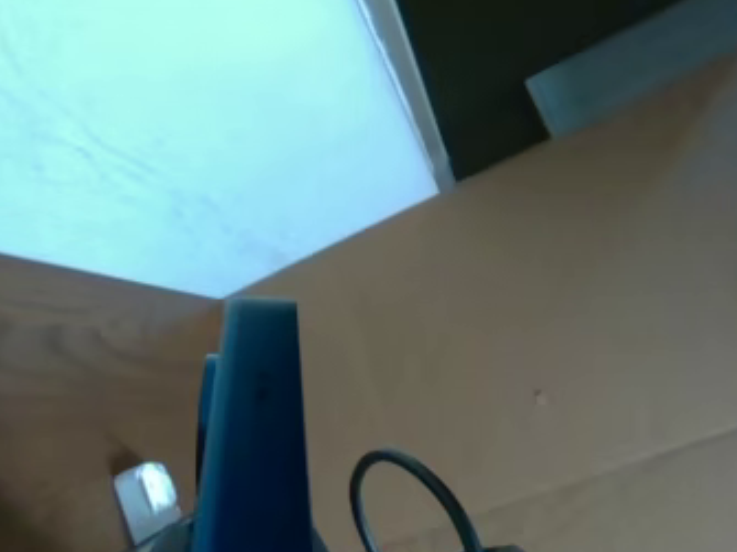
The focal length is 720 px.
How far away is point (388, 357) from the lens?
0.995 m

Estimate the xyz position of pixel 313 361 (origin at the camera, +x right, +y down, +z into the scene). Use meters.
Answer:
(-0.080, 0.122, 1.017)

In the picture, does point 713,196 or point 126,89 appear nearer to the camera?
point 126,89

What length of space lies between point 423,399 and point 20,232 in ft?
1.929

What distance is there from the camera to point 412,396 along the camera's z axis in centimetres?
98.3

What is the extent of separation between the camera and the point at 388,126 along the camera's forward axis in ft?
2.316

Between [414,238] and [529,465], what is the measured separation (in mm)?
330

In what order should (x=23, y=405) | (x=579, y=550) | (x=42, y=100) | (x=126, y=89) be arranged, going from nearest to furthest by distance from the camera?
(x=42, y=100)
(x=126, y=89)
(x=23, y=405)
(x=579, y=550)

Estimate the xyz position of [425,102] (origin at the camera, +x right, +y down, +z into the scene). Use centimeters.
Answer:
(5.4, -17.4, 74.8)

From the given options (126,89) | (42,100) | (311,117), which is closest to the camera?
(42,100)

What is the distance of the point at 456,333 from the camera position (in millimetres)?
981

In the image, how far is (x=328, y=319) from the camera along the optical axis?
101.9cm

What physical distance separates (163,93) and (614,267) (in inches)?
25.94

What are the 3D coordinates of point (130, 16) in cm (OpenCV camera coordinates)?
(-12.9, -14.2, 38.0)

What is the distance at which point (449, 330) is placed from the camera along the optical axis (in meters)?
0.982

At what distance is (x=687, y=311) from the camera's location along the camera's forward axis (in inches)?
36.46

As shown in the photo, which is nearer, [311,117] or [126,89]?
[126,89]

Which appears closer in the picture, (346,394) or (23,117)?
(23,117)

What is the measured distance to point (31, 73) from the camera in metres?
0.382

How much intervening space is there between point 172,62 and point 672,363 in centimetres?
72.4

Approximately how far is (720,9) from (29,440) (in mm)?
956

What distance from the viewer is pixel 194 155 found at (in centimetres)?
57.3

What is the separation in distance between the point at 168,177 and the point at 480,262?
505 mm
